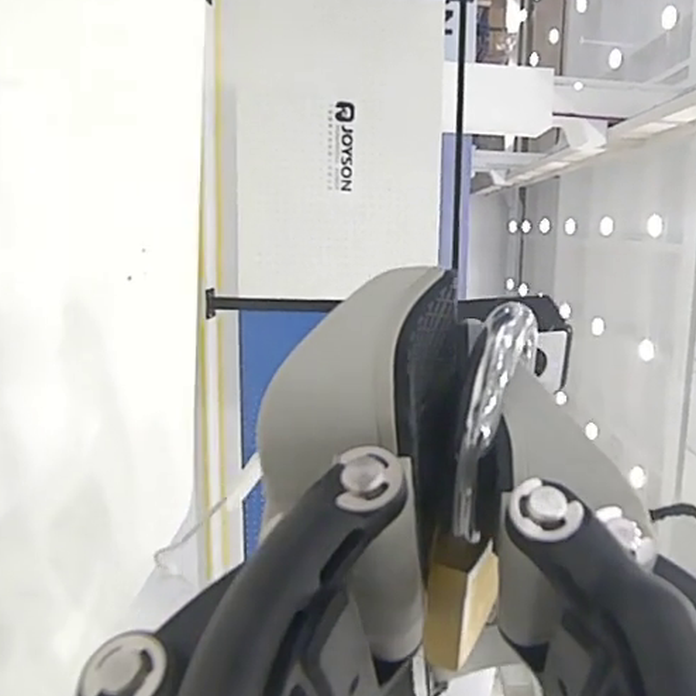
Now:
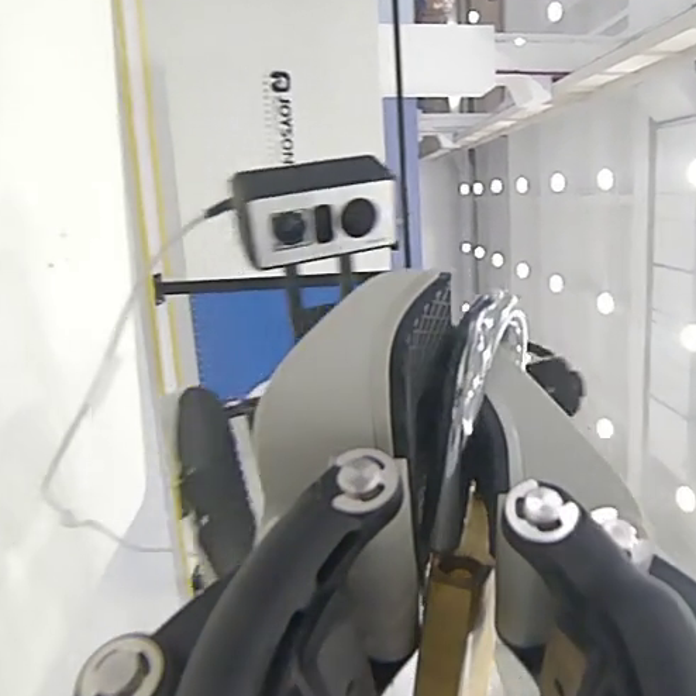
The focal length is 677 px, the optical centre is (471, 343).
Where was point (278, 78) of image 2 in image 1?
[343, 108]
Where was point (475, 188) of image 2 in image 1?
[523, 226]
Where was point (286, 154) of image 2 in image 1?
[345, 181]
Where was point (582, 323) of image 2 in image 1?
[621, 368]
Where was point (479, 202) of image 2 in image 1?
[527, 240]
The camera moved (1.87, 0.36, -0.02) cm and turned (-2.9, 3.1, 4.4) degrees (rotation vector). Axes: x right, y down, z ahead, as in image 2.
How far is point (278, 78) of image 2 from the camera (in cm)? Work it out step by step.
In image 1: (343, 108)
Lens distortion: small
With the camera's turn undone = (343, 108) rotated by (2.9, -3.1, -4.4) degrees = (282, 78)
Parallax in x = 282 - 278 = 4 px, too small to triangulate
Depth by eye ≈ 297.8 cm
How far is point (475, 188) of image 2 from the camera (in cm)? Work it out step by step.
In image 1: (523, 226)
Lens distortion: small
With the camera's turn undone = (523, 226) rotated by (2.9, -3.1, -4.4) degrees = (476, 188)
Parallax in x = 476 - 475 = 1 px, too small to triangulate
Depth by eye ≈ 711.2 cm
